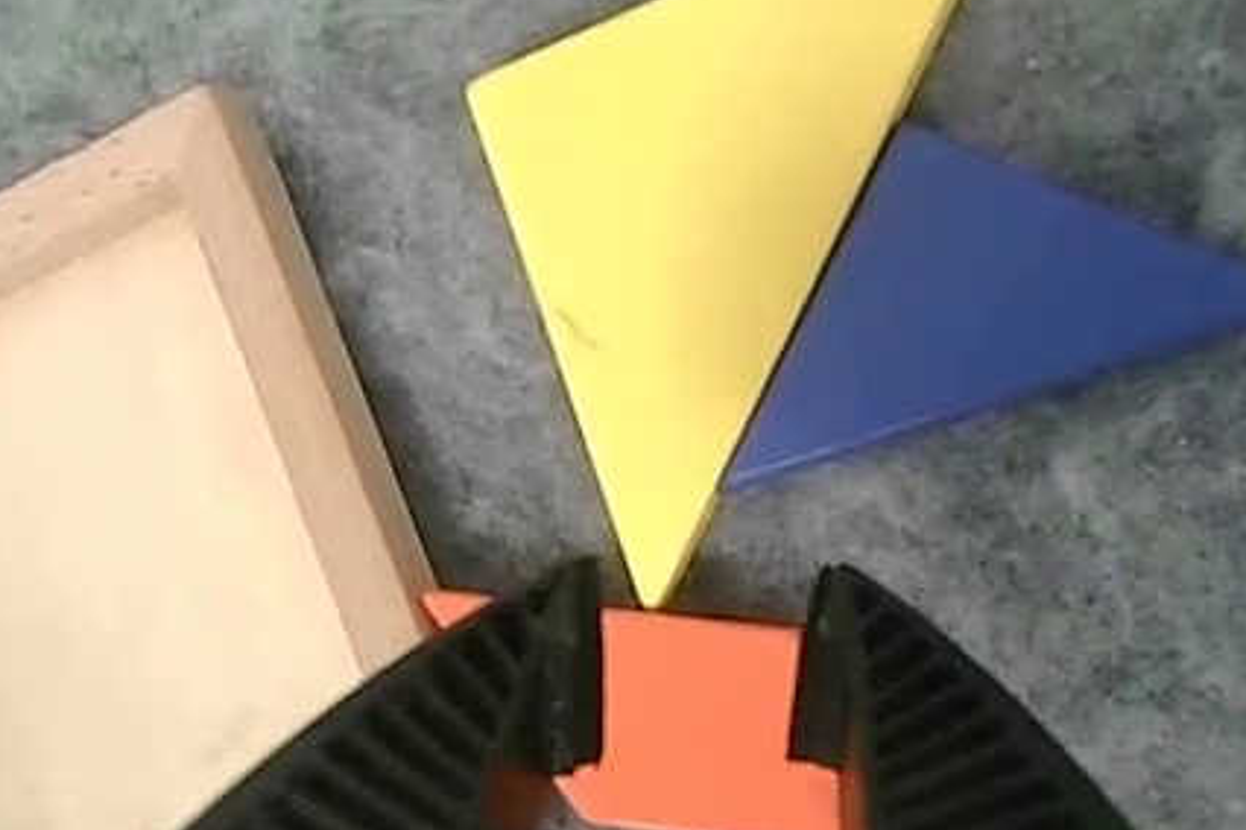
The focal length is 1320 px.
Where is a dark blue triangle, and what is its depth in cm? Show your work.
Position in the image: (992, 293)
Edges: (936, 133), (1019, 398)
Apparent span = sqrt((1019 - 936)^2 + (398 - 133)^2) = 278 px
True span: about 3.1 cm
Depth = focal length * true span / apparent span = 1320 * 3.1 / 278 = 14.7 cm
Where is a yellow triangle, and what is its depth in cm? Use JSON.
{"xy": [715, 191], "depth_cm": 15.6}
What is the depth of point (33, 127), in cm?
19.1
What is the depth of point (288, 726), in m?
0.18
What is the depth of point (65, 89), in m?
0.19
